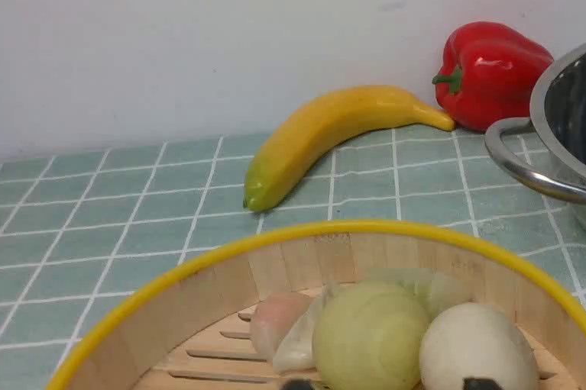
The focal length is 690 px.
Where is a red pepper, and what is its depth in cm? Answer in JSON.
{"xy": [494, 63], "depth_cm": 48.0}
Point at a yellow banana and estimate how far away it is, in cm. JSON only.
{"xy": [361, 109], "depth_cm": 52.2}
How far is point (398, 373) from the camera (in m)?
0.276
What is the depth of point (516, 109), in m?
0.501
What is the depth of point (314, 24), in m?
0.524
